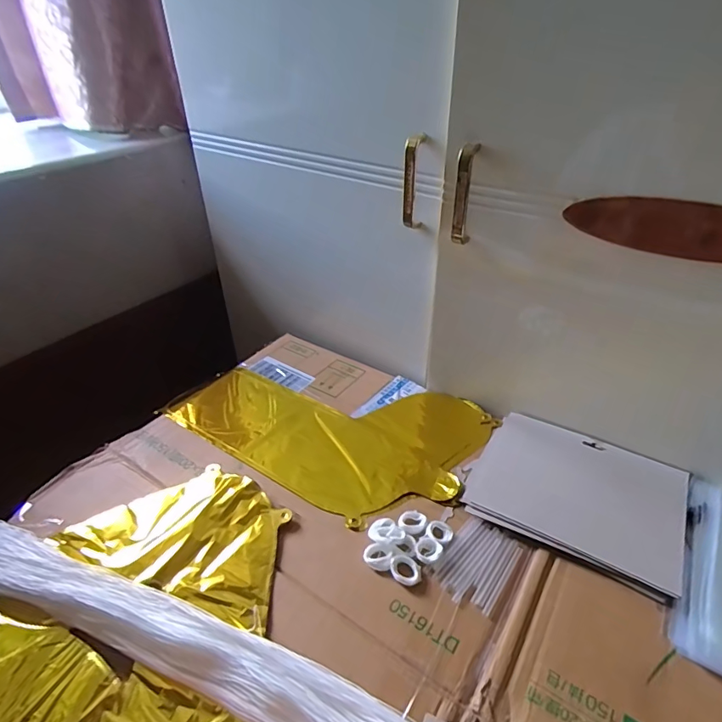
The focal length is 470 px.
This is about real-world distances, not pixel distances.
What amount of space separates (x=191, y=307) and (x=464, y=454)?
0.719 meters

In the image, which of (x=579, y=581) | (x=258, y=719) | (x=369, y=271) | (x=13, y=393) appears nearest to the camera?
(x=258, y=719)

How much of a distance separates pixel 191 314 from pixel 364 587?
780 millimetres

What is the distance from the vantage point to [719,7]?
571 millimetres

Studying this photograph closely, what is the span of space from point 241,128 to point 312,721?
144.0 cm

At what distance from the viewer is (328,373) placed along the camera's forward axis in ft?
2.321

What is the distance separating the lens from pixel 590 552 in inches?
18.28

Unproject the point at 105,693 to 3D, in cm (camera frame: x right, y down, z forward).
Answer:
(-19.9, 25.9, 37.0)

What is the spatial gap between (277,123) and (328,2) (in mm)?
349

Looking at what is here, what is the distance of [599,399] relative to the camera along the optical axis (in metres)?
0.635

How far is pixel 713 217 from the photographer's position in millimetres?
397

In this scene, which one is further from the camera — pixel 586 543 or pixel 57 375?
pixel 57 375

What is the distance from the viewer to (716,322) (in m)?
0.590

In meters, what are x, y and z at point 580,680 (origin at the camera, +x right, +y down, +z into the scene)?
(0.173, 0.252, 0.373)

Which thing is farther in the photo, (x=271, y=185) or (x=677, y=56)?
(x=271, y=185)

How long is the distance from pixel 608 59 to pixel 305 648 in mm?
765

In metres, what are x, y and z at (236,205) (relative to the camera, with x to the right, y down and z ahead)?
(-0.268, -0.334, 1.021)

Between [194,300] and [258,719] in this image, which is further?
[194,300]

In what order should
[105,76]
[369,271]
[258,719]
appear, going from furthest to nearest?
[369,271] → [105,76] → [258,719]

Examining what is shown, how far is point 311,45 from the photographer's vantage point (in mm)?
1405

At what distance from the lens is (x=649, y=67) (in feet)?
2.031

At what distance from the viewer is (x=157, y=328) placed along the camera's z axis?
981mm

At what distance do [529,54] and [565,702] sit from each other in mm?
701
